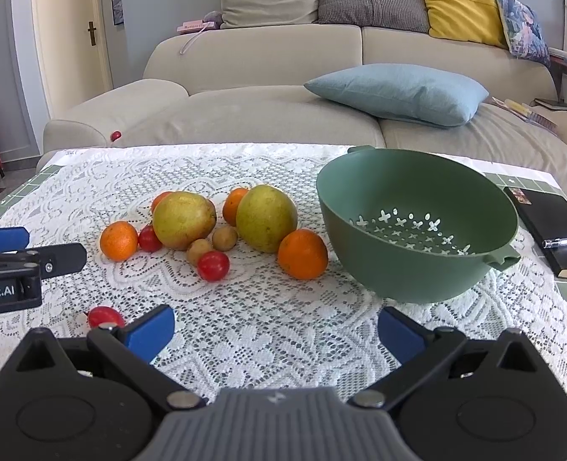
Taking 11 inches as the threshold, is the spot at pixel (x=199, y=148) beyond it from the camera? Yes
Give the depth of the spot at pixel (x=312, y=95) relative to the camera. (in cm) 89.1 centimeters
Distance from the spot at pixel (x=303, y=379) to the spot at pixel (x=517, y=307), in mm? 225 millimeters
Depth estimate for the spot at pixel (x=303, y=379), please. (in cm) 21.5 centimeters
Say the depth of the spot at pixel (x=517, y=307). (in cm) 24.5 centimeters
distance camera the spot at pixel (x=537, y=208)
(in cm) 37.0 centimeters
